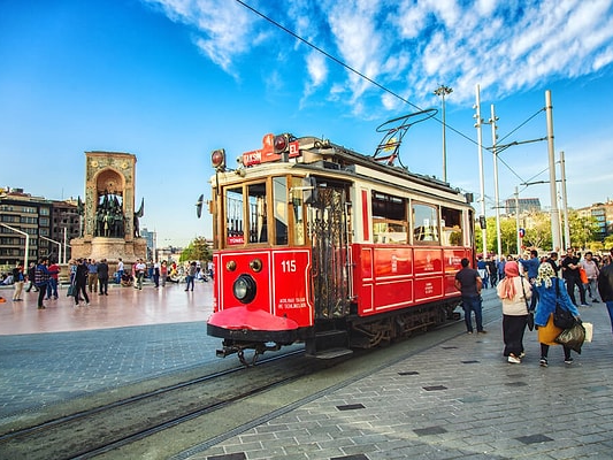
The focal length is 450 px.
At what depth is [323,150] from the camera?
25.0ft

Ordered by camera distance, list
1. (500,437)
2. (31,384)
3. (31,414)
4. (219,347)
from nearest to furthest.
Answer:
(500,437), (31,414), (31,384), (219,347)

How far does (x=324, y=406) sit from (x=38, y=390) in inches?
160

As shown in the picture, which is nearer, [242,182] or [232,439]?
[232,439]

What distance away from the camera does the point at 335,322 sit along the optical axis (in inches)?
282

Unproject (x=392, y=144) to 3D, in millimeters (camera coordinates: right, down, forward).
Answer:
(2298, -2277, 11767)

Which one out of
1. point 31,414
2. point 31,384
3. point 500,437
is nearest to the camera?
point 500,437

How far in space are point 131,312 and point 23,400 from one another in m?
9.78

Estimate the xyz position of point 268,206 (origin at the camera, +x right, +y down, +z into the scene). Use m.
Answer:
(-0.58, -0.36, 6.84)

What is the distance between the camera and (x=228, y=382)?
6.50 metres

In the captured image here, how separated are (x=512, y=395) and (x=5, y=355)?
8.73 meters

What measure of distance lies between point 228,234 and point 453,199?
6.36 m

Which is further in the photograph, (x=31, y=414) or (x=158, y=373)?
(x=158, y=373)

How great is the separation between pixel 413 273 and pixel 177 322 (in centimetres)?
722

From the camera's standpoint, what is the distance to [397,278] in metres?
8.40

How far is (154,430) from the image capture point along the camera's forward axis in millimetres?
4632

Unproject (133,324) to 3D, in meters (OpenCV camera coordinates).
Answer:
(-4.72, 2.60, 12.37)

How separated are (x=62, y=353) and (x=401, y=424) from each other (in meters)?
6.99

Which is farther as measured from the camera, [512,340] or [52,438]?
[512,340]

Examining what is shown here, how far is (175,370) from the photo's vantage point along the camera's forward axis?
7.24m

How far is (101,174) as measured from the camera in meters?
33.7

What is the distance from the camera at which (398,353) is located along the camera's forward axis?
8144 mm

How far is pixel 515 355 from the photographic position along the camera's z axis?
6.97m
